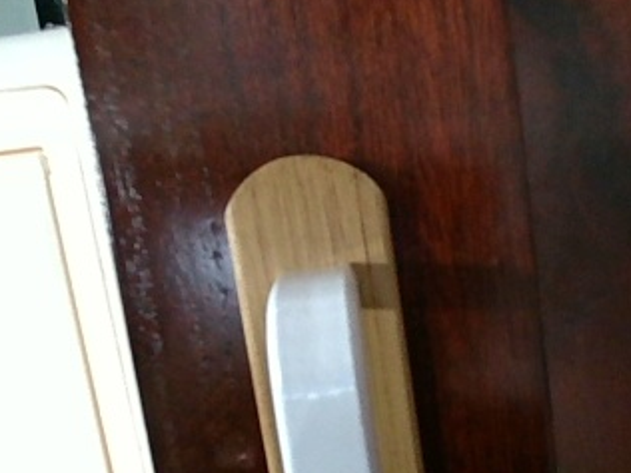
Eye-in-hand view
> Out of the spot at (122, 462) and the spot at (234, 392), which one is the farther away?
The spot at (122, 462) is the farther one.
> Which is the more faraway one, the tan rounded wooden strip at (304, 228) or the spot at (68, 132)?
The spot at (68, 132) is deeper.
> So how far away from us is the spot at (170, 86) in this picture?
Looks like 14.9 cm.
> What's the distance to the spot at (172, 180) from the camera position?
Close to 15.1 cm.
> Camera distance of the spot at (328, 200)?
Looks like 14.2 cm.
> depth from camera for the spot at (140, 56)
Depth: 14.9 cm.
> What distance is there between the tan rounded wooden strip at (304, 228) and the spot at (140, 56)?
It comes to 4.3 cm.
